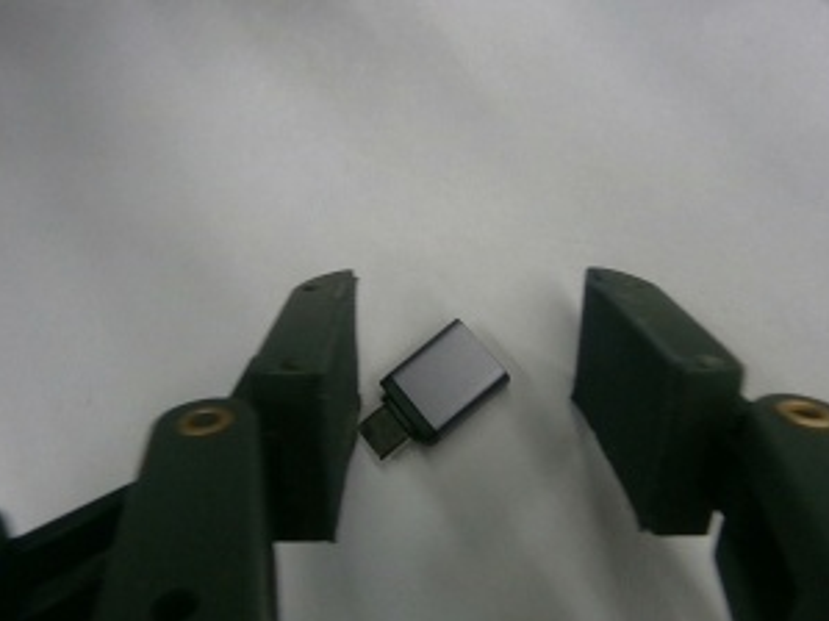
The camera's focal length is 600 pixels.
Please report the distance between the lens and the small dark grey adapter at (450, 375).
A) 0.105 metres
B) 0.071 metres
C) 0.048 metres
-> A
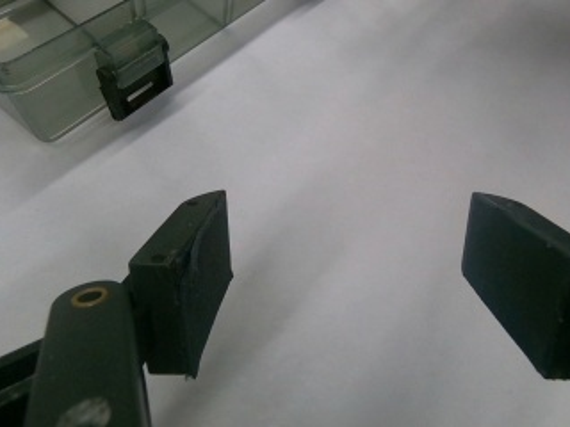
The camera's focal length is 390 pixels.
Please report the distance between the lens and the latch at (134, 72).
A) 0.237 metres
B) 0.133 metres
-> B
